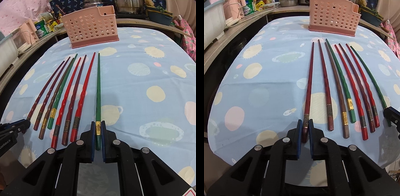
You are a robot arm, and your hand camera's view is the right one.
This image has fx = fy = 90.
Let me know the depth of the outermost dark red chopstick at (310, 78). 0.165 meters.
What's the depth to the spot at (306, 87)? 0.156 meters.
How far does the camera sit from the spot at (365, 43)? 0.246 meters.
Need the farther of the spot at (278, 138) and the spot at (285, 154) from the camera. The spot at (278, 138).
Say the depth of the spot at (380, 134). 0.111 meters.
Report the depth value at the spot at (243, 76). 0.174 meters.
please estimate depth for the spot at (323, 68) 0.177 meters.
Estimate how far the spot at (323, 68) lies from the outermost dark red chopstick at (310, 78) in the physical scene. 0.038 meters.
